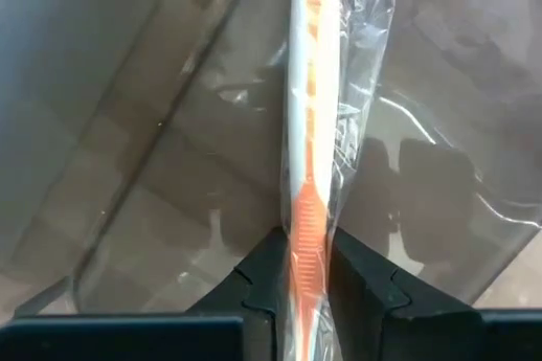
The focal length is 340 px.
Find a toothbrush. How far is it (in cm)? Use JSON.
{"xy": [307, 155], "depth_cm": 9.6}
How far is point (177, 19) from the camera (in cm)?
9.6
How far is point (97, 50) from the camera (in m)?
0.098
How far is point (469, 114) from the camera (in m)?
0.102
